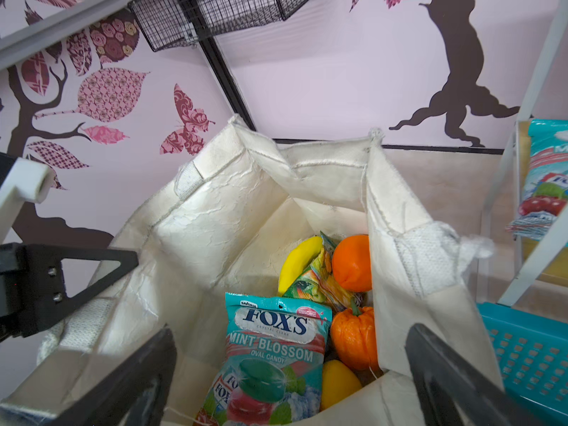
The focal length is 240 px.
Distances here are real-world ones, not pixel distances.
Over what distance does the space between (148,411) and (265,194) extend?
262 mm

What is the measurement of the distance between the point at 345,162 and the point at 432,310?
119 mm

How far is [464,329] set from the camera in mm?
136

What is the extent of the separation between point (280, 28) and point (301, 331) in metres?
0.595

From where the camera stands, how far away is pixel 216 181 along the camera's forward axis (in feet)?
0.898

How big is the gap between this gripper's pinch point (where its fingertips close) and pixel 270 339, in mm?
199

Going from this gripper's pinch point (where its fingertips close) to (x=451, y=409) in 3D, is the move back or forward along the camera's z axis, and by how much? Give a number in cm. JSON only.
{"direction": "back", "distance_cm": 1.9}

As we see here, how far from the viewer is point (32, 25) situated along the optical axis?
39.4cm

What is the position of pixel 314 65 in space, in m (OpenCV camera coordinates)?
(0.075, -0.338, 0.568)

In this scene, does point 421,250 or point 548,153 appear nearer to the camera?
point 421,250

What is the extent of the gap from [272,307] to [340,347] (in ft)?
0.303

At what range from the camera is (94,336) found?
21.8cm

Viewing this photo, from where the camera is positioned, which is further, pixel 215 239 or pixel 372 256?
pixel 215 239

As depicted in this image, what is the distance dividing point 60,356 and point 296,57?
0.635 meters

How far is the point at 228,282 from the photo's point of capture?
36.3 cm

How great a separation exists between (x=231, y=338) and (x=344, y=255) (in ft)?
0.557

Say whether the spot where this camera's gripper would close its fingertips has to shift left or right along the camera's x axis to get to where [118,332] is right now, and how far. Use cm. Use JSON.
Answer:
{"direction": "left", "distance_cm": 15.4}

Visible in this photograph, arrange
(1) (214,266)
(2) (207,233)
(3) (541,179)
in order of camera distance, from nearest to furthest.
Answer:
(3) (541,179) → (2) (207,233) → (1) (214,266)

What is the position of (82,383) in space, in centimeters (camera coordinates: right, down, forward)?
(-15.5, 12.2, 19.4)

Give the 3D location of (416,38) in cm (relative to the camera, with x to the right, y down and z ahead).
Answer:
(25.2, -31.1, 43.2)

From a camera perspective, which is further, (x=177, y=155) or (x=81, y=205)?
(x=177, y=155)

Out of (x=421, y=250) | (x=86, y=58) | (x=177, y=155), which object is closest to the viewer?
(x=421, y=250)

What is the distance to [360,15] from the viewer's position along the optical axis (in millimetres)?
448

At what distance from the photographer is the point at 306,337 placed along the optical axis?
280 millimetres

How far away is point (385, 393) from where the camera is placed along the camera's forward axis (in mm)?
209

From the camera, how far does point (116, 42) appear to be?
506mm

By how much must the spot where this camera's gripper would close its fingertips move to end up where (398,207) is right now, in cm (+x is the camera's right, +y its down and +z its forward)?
(7.8, -5.0, 6.7)
